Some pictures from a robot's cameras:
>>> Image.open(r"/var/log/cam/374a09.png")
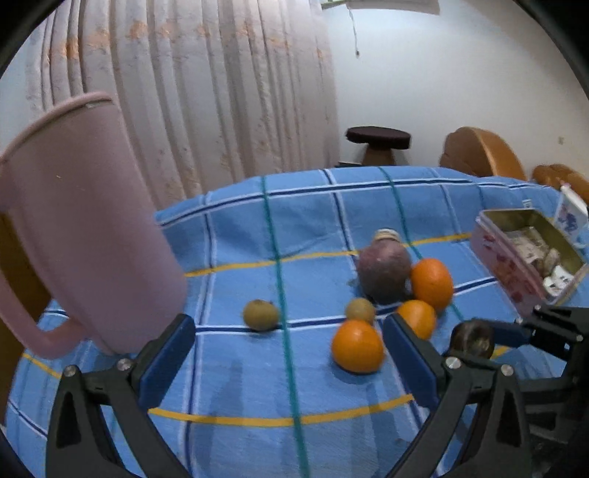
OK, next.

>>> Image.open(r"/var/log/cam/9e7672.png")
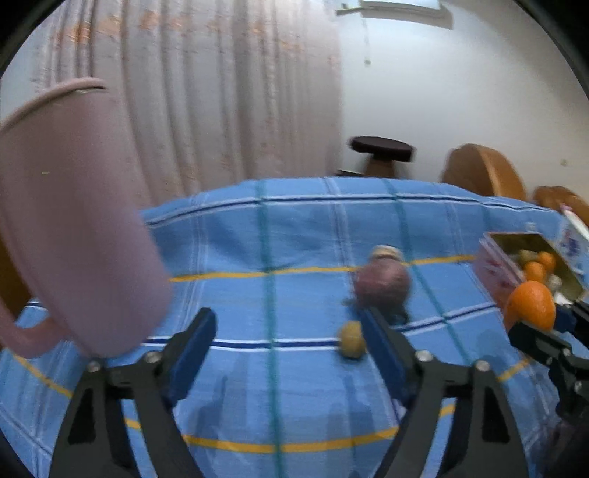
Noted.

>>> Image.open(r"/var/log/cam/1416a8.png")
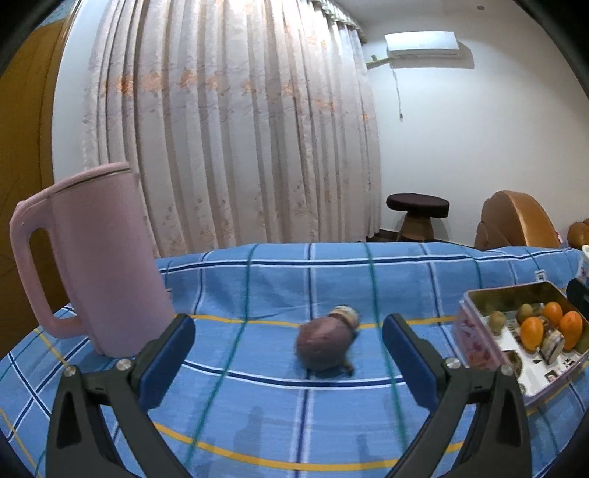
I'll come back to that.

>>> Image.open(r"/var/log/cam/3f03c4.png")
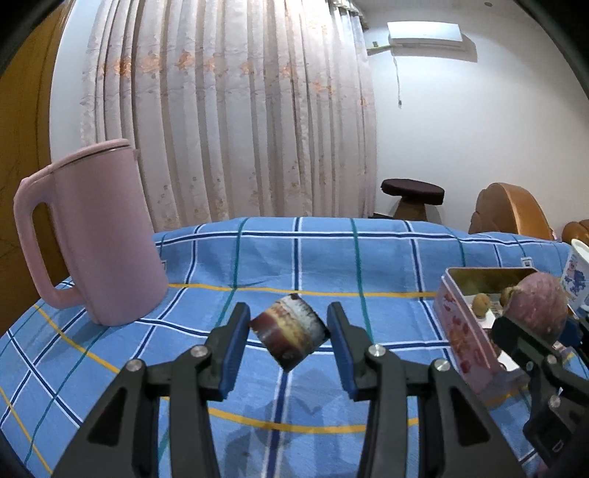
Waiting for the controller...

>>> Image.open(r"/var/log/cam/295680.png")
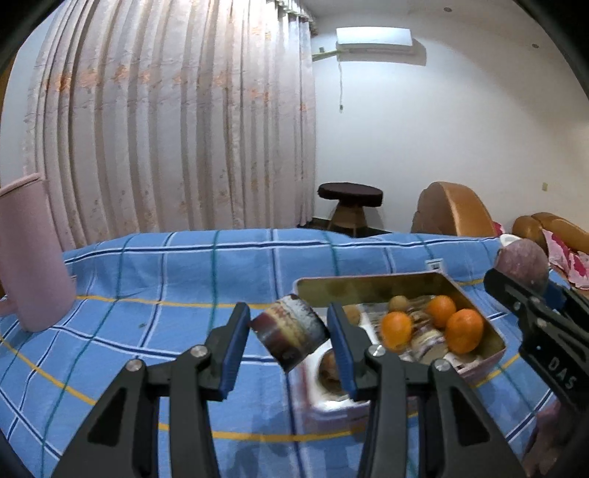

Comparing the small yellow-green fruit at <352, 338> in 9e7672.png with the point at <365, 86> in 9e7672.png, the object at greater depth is the point at <365, 86> in 9e7672.png.
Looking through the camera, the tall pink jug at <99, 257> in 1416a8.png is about 16.8cm away.
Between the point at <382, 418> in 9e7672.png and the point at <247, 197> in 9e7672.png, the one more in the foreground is the point at <382, 418> in 9e7672.png.
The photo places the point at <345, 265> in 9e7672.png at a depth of 22.5cm.
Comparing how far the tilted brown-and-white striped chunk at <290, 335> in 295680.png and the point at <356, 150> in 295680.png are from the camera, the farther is the point at <356, 150> in 295680.png.
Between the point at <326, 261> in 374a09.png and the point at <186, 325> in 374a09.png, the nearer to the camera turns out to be the point at <186, 325> in 374a09.png.
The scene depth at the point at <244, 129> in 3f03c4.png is 98.1cm.
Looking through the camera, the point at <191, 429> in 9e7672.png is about 10.3cm away.
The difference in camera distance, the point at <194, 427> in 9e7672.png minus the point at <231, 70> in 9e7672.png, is -69.2cm.
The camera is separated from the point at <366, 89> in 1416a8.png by 175.3cm.
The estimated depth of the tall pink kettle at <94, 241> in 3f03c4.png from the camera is 17.5cm.
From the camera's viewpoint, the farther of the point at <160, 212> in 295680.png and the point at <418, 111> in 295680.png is the point at <418, 111> in 295680.png.
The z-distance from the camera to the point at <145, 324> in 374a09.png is 16.2cm.
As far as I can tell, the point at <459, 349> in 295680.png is 16.5cm from the camera.
